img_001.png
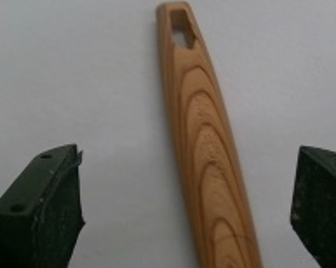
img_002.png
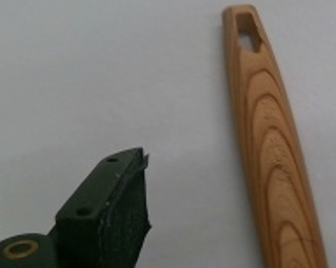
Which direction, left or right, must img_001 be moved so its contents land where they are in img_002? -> Right
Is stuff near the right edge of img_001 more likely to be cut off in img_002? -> Yes
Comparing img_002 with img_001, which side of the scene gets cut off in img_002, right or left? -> Right
